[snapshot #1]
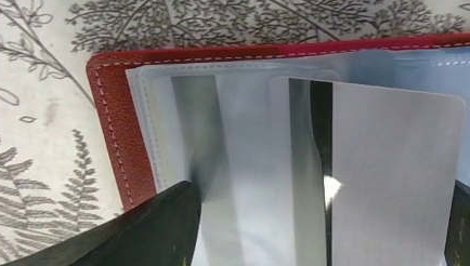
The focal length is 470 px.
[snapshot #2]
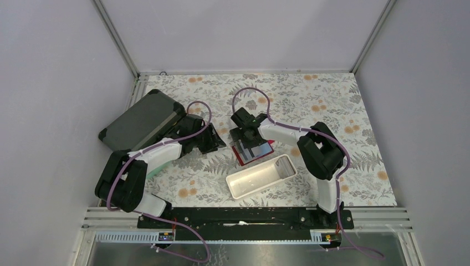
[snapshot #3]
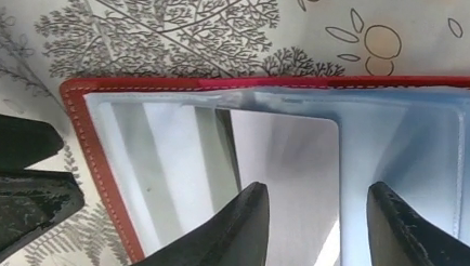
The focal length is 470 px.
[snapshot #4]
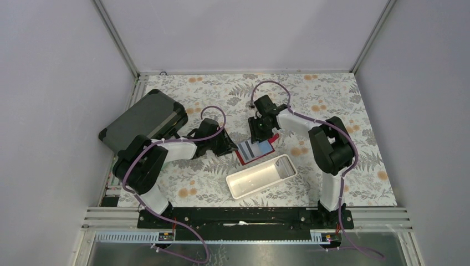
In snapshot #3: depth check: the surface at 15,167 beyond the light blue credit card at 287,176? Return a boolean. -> True
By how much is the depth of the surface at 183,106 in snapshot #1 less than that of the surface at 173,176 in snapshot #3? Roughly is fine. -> 3 centimeters.
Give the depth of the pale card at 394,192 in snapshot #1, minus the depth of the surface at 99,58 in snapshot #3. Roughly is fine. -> -5 centimeters.
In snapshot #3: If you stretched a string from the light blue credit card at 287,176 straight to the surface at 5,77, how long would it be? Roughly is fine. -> 12 centimeters.
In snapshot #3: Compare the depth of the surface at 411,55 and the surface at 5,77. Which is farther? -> The surface at 5,77.
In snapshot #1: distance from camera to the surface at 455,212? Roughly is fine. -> 12 centimeters.
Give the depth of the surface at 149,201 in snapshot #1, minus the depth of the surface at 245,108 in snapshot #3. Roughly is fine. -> -2 centimeters.
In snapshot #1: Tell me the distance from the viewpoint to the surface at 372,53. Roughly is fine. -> 13 centimeters.
